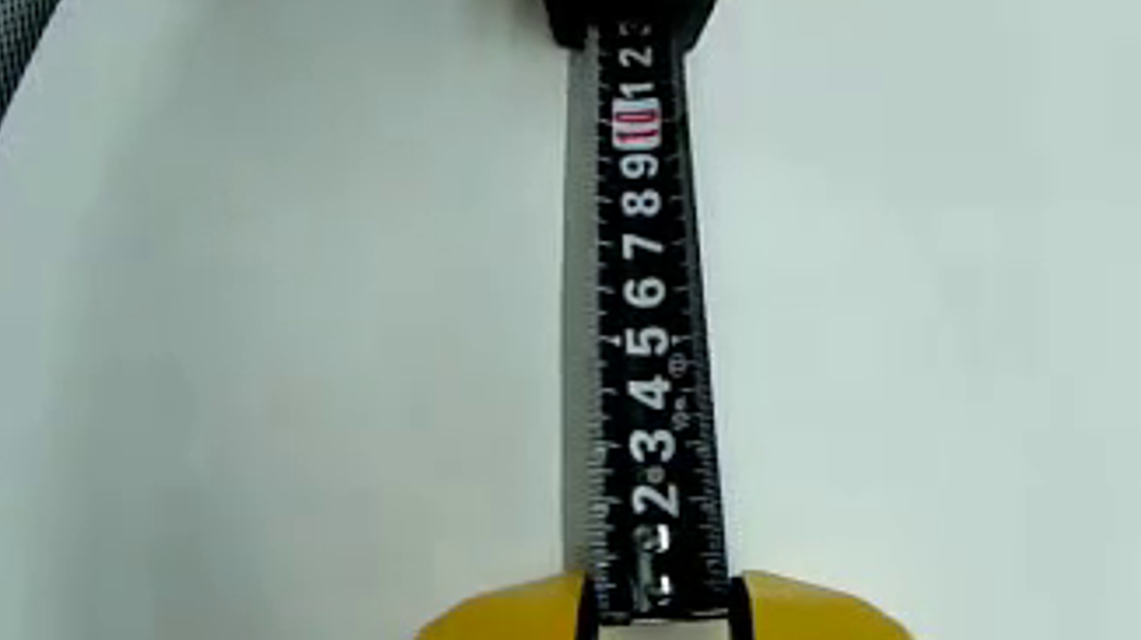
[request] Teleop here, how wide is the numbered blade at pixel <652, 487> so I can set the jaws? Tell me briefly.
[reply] The numbered blade at pixel <652, 487> is roughly 0.021 metres across.
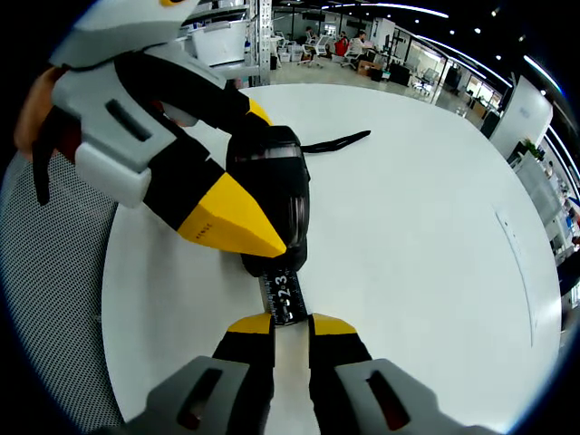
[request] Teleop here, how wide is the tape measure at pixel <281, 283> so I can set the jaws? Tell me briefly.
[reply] The tape measure at pixel <281, 283> is roughly 0.023 metres across.
